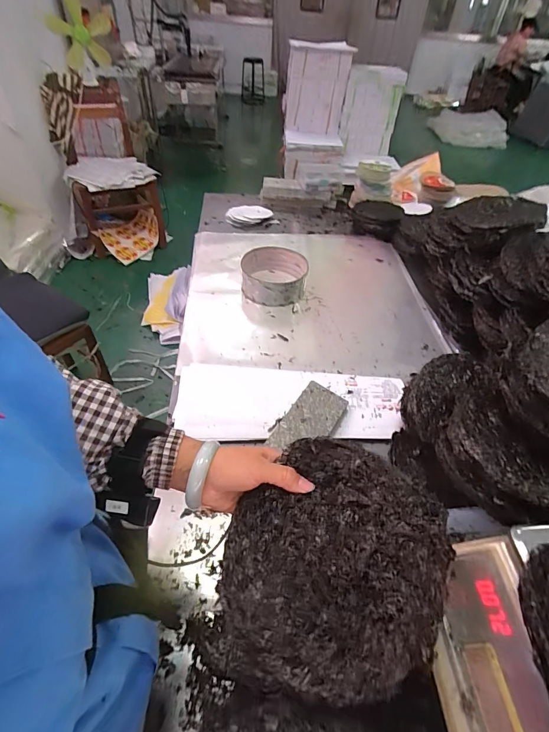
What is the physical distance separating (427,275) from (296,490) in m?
1.073

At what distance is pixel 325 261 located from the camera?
4.036 ft

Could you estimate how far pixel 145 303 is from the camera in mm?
2039

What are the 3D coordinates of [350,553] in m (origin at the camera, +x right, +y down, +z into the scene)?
(0.071, 0.173, 0.337)

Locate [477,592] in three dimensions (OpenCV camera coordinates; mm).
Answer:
(228, 255, 411)

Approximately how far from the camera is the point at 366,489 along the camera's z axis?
1.186 ft

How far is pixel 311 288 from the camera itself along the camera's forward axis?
3.704 ft

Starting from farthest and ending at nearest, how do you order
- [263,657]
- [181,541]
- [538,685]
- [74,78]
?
[74,78] > [181,541] > [538,685] > [263,657]

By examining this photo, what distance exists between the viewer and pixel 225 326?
45.18 inches

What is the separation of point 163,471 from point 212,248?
1068mm

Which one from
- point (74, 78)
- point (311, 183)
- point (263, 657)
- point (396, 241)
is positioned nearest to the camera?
point (263, 657)

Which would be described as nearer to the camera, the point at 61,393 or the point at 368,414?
the point at 61,393

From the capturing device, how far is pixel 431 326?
106.0cm

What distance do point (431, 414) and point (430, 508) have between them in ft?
1.142

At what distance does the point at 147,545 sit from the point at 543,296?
2.808 feet

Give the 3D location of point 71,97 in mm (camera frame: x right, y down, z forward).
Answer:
(-1119, -1477, 2009)

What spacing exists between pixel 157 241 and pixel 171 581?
2.218 m

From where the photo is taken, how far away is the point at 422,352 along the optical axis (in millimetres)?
999

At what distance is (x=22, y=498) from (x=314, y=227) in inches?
55.27

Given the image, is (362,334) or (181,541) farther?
(362,334)

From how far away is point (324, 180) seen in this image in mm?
1458

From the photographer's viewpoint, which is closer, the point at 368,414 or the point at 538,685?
the point at 538,685

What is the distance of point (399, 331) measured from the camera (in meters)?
1.079
